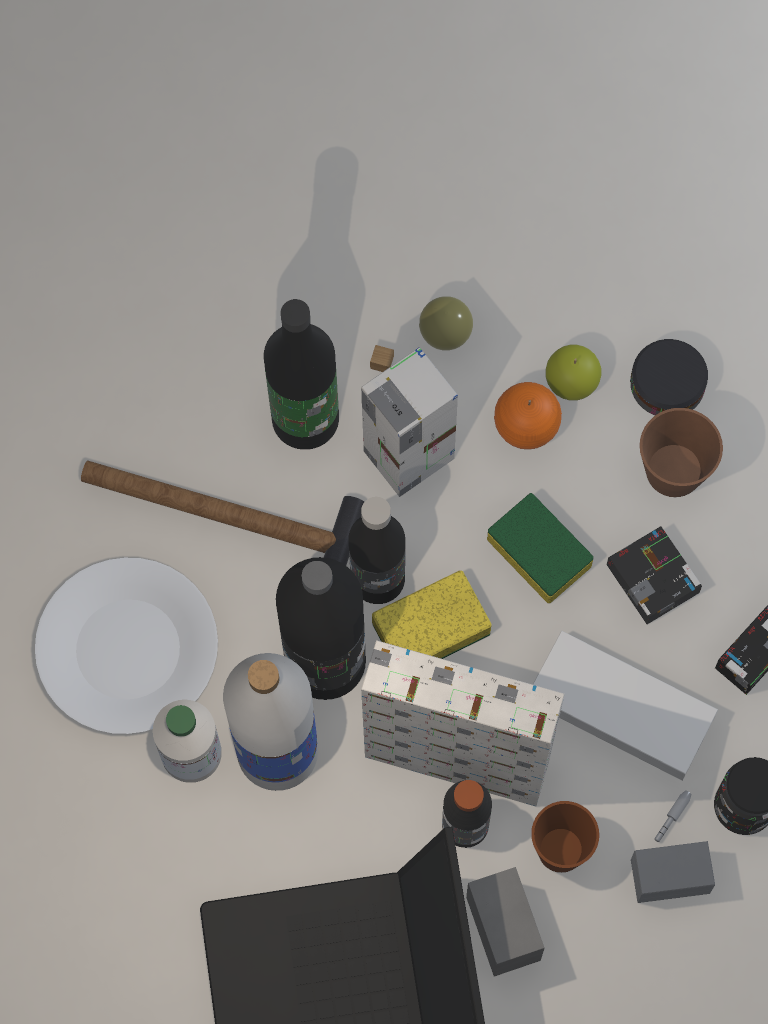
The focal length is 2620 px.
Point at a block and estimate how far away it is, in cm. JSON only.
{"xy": [504, 921], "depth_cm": 268.2}
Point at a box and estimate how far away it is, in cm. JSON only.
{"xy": [626, 705], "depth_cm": 280.6}
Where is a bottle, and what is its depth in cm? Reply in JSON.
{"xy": [301, 380], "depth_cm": 275.2}
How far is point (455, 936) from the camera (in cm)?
258.0
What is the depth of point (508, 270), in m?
3.006
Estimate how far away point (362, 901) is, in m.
2.760
